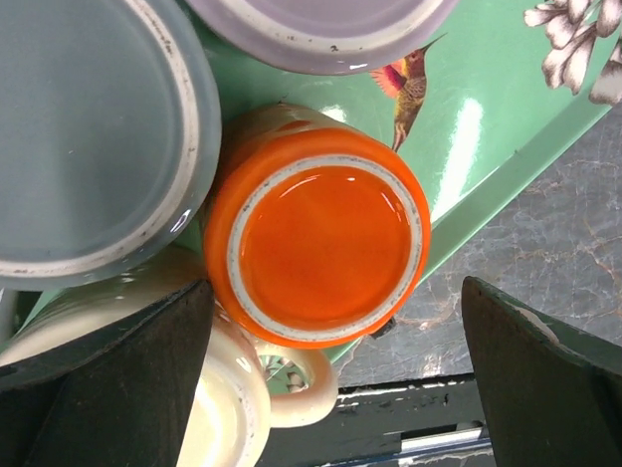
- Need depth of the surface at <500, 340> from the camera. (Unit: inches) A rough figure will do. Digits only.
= 4
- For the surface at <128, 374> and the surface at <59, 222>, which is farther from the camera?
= surface at <59, 222>
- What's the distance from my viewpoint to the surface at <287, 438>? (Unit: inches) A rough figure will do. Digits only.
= 11
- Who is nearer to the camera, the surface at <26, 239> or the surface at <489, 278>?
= surface at <26, 239>
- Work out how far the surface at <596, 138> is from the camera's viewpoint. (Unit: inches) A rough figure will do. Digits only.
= 10
